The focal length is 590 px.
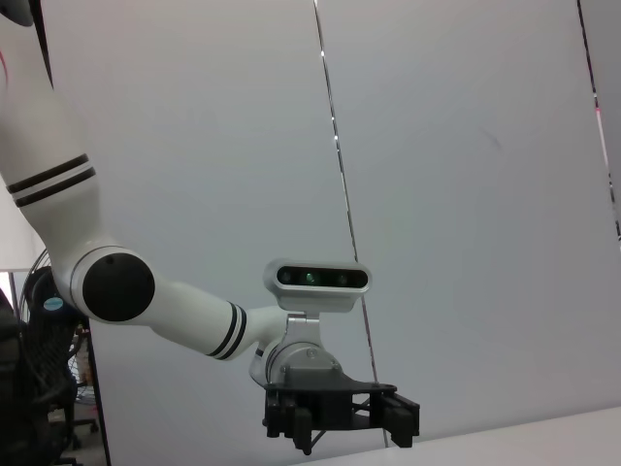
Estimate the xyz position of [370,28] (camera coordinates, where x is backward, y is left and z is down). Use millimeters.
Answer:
(-913, -82, -318)

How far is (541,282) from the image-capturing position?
36.50 inches

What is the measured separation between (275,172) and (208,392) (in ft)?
1.141

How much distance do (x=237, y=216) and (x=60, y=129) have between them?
1.411 ft

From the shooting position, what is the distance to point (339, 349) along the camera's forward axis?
90.8cm

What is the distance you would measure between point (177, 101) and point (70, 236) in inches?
17.79

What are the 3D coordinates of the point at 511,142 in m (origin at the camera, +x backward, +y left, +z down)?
(-0.925, -0.304, -0.144)

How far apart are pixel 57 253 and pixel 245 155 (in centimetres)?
44.3

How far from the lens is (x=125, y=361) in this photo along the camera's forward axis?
0.879m

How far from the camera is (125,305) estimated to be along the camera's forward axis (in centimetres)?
48.6

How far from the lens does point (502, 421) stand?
92.7 cm

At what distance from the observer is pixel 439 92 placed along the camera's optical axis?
92.0 cm

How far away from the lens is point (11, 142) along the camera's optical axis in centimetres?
45.8

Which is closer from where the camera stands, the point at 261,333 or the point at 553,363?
the point at 261,333

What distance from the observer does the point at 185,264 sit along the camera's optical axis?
88.7 cm

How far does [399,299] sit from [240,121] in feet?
1.208

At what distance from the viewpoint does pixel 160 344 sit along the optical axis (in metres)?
0.883

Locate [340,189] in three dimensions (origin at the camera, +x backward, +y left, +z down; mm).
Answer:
(-908, -35, -69)

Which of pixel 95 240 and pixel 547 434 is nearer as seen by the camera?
pixel 95 240

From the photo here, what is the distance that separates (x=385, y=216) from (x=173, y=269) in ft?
1.099
